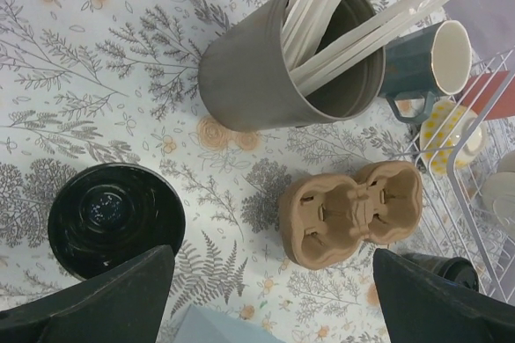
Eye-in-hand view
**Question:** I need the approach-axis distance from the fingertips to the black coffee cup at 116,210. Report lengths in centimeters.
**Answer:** Approximately 11.4cm.

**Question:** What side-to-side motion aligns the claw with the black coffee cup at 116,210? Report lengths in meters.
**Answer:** Left 0.139m.

